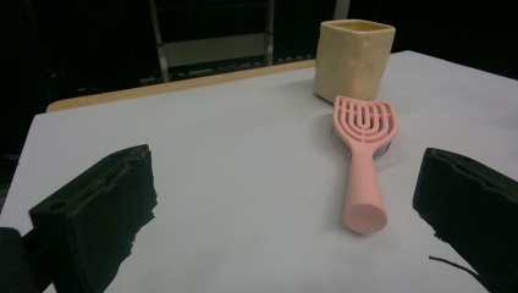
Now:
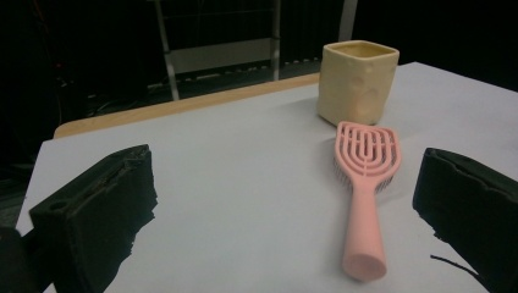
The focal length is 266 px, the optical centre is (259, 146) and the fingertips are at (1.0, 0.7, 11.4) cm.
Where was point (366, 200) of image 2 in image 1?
[365, 162]
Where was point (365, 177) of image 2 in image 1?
[363, 143]
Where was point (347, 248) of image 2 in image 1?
[348, 202]
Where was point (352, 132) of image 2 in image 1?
[349, 105]
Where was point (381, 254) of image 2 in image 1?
[381, 205]
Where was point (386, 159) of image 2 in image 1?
[383, 127]
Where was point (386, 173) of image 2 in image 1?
[384, 140]
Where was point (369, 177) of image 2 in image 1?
[367, 143]
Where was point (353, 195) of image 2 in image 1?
[352, 160]
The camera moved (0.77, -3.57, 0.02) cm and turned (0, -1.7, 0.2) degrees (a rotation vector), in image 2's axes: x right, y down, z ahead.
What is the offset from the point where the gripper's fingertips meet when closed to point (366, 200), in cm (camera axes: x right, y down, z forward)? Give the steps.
Match in image 1: (365, 162)
Lens distortion: small
With the camera's turn undone = (365, 162) rotated by (0, 1.7, -0.2) degrees = (374, 162)
Parallax in y = 162 - 200 = -38 px
Pixels from centre = 162 - 146 = 16 px
Depth = (focal length · move down - pixels from centre · move ahead) / parallax = (266 · (-3.57) - 16 · 0.02) / (-38) = (-949.62 - 0.32) / (-38) = -949.94 / (-38) = 25.0 cm
Right of the camera = (x - centre x) · depth / focal length = (366 - 259) · 25.0 / 266 = 10.1 cm
Down from the camera = (y - centre y) · depth / focal length = (200 - 146) · 25.0 / 266 = 5.1 cm
Offset = (right, down, depth) - fingertips = (10.1, 5.1, 25.0) - (1.0, 0.7, 11.4) = (9.1, 4.4, 13.6) cm
Would closing now pinch that exact spot? no
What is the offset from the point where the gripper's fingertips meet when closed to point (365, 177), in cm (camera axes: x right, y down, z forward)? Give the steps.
Match in image 1: (363, 143)
Lens distortion: small
With the camera's turn undone = (363, 143) rotated by (0, 1.7, -0.2) degrees = (372, 143)
Parallax in y = 143 - 177 = -34 px
Pixels from centre = 143 - 146 = -3 px
Depth = (focal length · move down - pixels from centre · move ahead) / parallax = (266 · (-3.57) - (-3) · 0.02) / (-34) = (-949.62 - (-0.06)) / (-34) = -949.56 / (-34) = 27.9 cm
Right of the camera ≈ 11.3 cm
Down from the camera ≈ 3.3 cm
Offset = (right, down, depth) - fingertips = (11.3, 3.3, 27.9) - (1.0, 0.7, 11.4) = (10.3, 2.6, 16.5) cm
Would closing now pinch that exact spot? no
